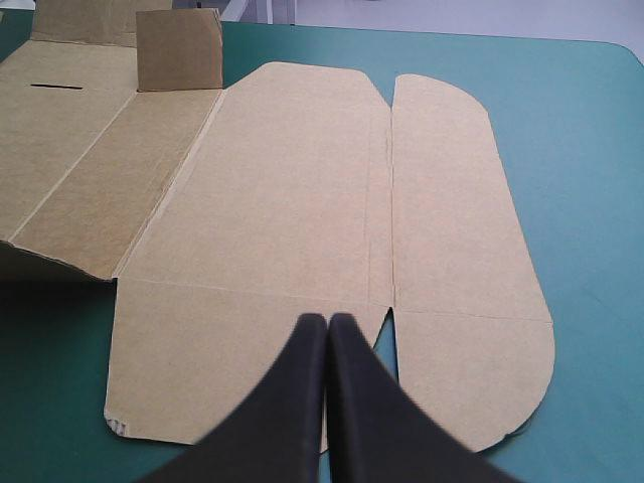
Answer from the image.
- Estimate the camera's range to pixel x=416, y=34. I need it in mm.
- about 691 mm
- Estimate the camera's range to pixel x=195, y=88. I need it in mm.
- about 551 mm
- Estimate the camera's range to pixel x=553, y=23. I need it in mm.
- about 768 mm
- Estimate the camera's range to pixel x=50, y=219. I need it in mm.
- about 389 mm
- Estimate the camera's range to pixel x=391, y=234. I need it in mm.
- about 382 mm
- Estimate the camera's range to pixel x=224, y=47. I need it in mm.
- about 651 mm
